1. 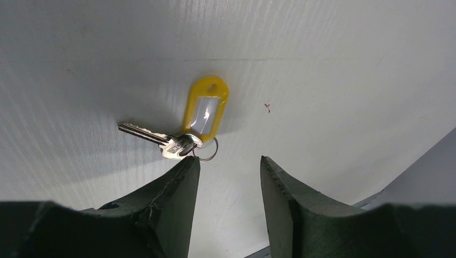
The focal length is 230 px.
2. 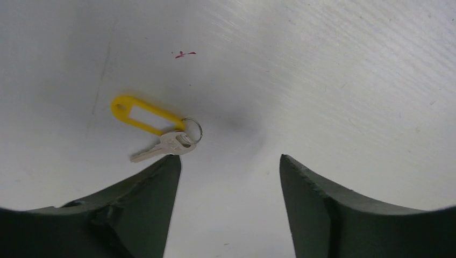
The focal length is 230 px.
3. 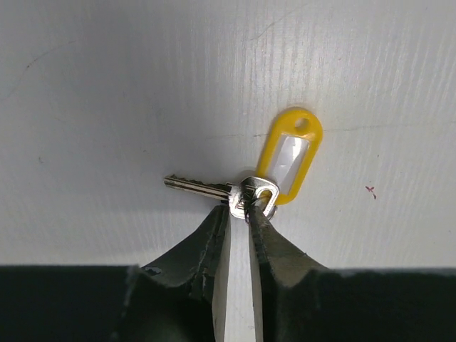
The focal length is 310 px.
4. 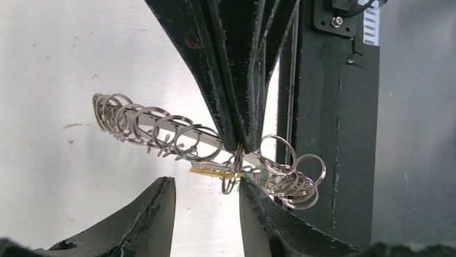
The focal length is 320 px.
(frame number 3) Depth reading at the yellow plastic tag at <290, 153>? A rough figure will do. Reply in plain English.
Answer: Estimated at 0.14 m.
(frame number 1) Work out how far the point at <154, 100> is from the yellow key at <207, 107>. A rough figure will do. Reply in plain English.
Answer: Around 0.03 m, point to point.
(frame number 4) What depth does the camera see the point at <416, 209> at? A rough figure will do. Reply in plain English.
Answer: Approximately 0.48 m.
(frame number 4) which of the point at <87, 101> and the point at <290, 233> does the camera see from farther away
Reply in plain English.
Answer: Looks like the point at <87, 101>.
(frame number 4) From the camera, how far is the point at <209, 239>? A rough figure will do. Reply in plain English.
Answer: Depth: 0.36 m.
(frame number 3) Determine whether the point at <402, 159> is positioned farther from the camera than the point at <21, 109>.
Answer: yes
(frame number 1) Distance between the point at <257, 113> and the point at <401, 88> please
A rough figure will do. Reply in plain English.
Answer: About 0.19 m.
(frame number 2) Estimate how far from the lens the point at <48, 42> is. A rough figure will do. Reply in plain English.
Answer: About 0.12 m from the camera.
